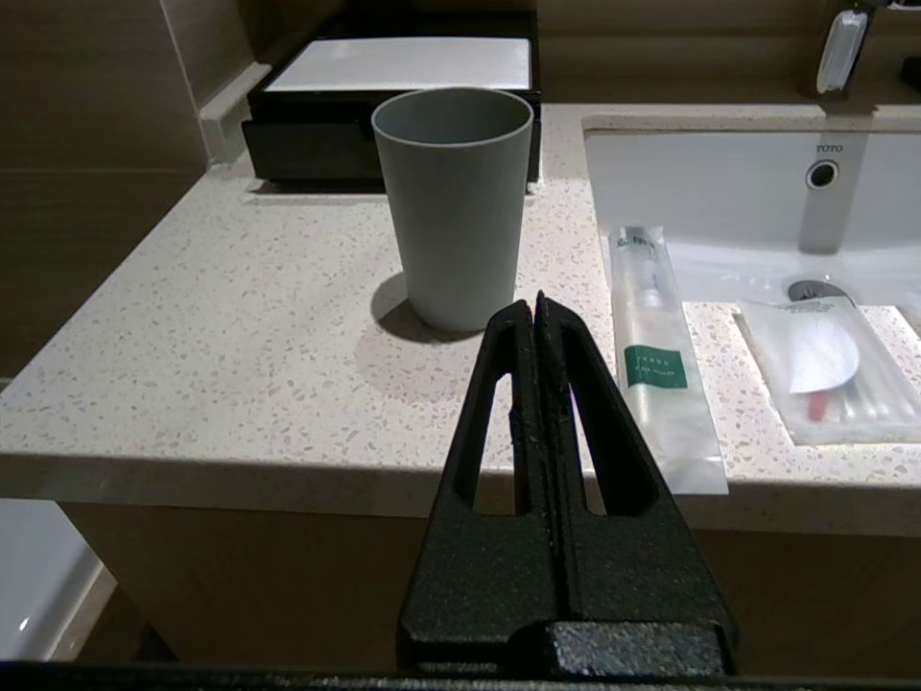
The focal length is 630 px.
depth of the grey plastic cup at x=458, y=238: 0.306 m.
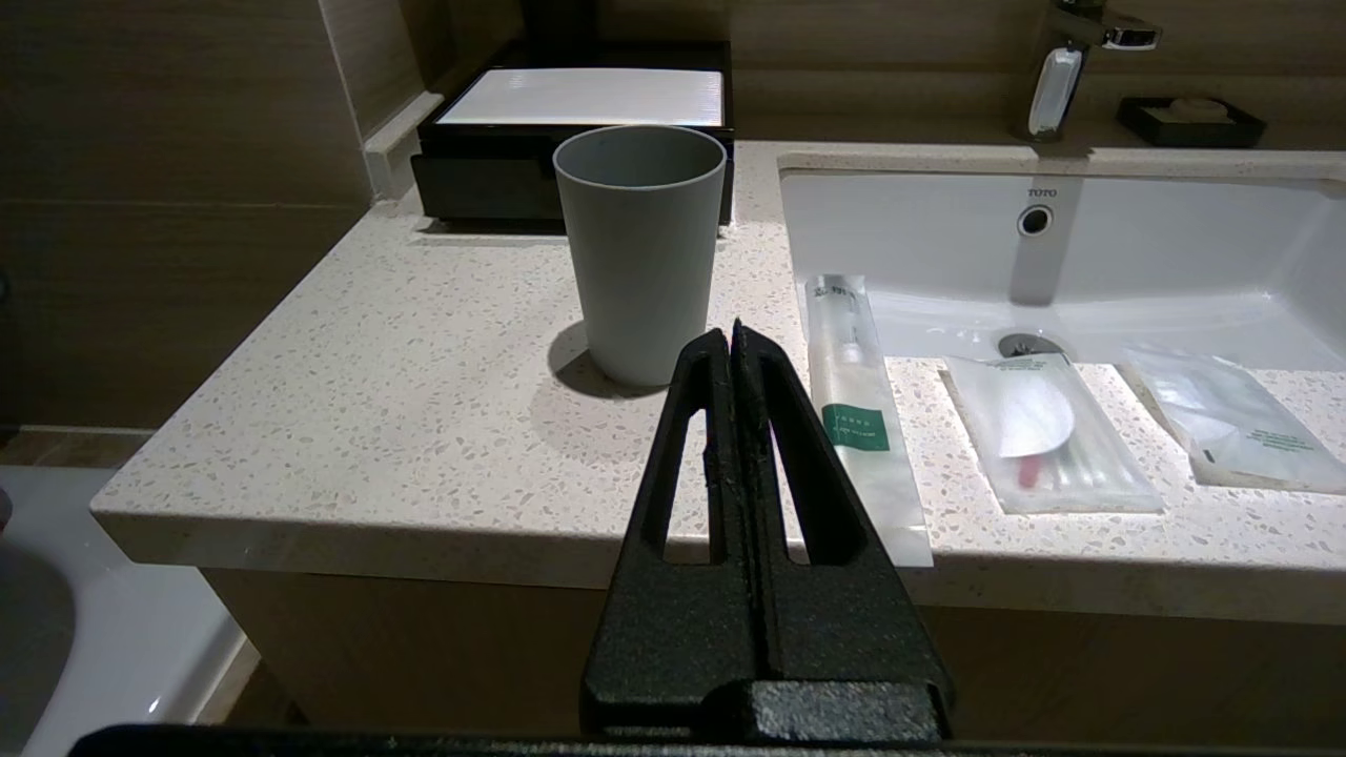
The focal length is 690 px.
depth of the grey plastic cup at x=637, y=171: 0.343 m.
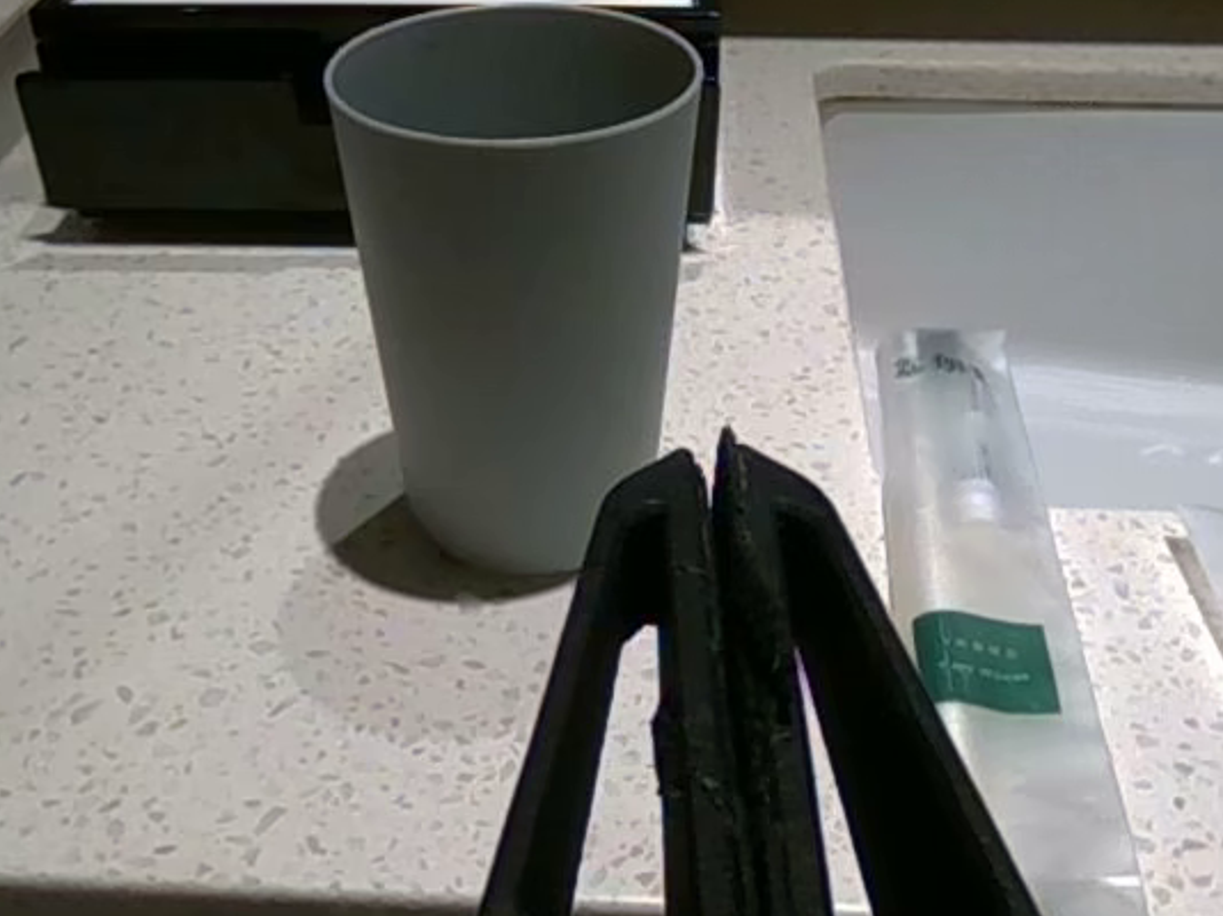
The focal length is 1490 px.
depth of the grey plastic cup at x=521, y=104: 0.343 m.
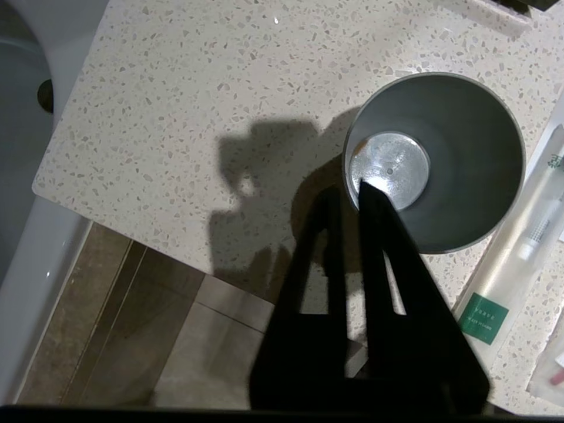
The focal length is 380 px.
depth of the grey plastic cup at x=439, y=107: 0.192 m.
